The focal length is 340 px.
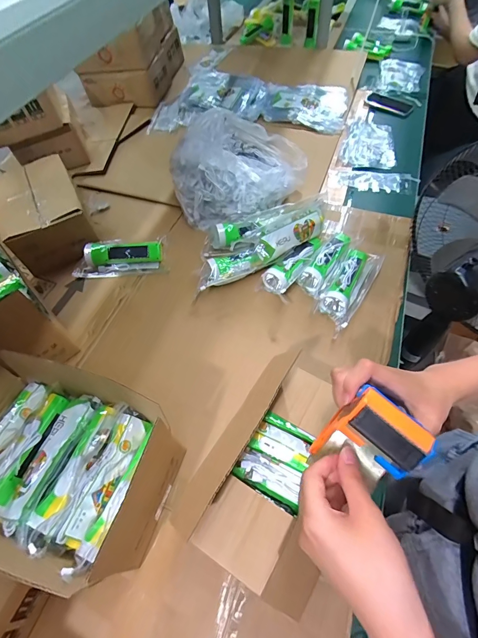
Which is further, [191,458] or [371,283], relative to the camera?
[371,283]

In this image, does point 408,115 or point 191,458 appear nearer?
point 191,458

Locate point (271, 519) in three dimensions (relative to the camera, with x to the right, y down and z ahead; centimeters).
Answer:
(4.0, 24.5, 41.3)

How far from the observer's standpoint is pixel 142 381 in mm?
641

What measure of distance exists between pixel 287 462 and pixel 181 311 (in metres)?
0.39

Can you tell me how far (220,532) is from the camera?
41.1 centimetres

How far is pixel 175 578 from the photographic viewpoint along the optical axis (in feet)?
1.58

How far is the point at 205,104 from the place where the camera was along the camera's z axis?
1.22m

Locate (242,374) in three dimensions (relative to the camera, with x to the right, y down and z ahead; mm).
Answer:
(7, 105, 644)

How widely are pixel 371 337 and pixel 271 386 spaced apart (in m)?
0.28

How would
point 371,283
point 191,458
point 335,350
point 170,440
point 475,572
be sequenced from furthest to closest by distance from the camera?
point 371,283
point 335,350
point 191,458
point 170,440
point 475,572

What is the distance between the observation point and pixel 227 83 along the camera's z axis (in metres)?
1.25

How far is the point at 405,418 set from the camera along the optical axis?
0.26 meters

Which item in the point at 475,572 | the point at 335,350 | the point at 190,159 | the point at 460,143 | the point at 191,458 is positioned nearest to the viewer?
the point at 475,572

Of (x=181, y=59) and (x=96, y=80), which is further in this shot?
(x=181, y=59)

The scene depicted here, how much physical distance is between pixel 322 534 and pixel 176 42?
1.87 meters

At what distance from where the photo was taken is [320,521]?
0.813 feet

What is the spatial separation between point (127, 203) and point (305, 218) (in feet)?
1.70

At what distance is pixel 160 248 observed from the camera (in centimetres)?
81.5

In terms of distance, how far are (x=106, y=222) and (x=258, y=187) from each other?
17.85 inches

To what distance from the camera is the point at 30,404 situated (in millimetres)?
516

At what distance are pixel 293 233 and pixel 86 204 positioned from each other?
0.60 meters

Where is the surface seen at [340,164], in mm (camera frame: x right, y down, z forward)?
(313, -476, 1043)
